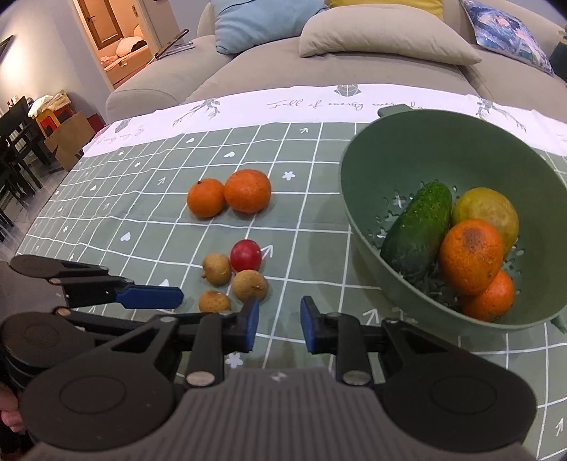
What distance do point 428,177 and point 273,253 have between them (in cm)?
16.7

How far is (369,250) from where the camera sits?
0.125m

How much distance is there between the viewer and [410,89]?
1.227ft

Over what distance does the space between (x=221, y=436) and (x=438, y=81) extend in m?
0.602

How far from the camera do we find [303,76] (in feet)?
1.562

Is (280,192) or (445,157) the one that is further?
(280,192)

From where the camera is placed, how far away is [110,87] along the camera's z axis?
5.298 ft

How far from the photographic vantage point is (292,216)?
25.2 cm

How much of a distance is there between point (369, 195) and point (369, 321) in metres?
0.095

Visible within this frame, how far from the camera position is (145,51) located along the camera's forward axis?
8.351ft

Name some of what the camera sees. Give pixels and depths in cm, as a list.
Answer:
- green colander (390, 160): 20.7 cm
- cucumber (418, 231): 13.4 cm

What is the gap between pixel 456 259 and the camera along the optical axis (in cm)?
12.2

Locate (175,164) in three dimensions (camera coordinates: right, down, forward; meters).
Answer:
(-0.153, -0.110, 0.362)

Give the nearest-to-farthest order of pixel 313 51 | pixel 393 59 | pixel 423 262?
pixel 423 262 < pixel 393 59 < pixel 313 51

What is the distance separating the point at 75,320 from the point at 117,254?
0.667ft

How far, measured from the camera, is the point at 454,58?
39.4 cm

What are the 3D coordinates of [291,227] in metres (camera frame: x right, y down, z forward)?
(0.011, -0.010, 0.244)

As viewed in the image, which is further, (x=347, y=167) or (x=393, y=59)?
(x=393, y=59)
